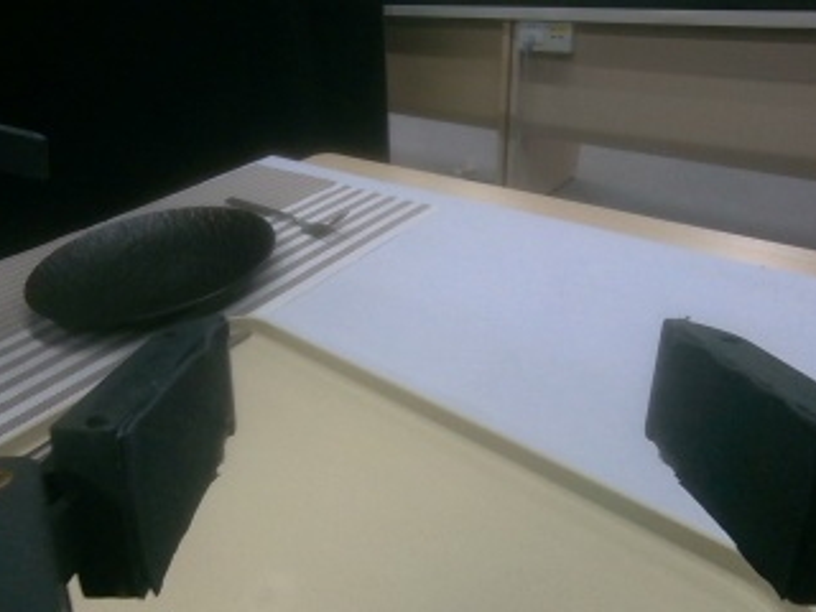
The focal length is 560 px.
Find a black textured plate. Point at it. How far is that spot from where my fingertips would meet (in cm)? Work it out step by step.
Where the fingertips would meet: at (433, 337), depth ≈ 11.2 cm
Black textured plate: at (149, 261), depth ≈ 51.9 cm
Ahead = object depth − fingertip depth = 51.9 − 11.2 = 40.7 cm
Right of the fingertips ≈ -23.4 cm
Down from the fingertips ≈ -4.8 cm
Distance = √(ahead² + right² + down²) = √(40.7² + (-23.4)² + (-4.8)²) = 47.2 cm
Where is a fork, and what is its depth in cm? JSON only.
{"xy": [289, 215], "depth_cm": 58.9}
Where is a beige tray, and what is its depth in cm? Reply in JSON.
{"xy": [386, 498], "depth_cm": 28.1}
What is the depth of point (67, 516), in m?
0.063
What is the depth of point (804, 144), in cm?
122.6
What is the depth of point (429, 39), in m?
1.565
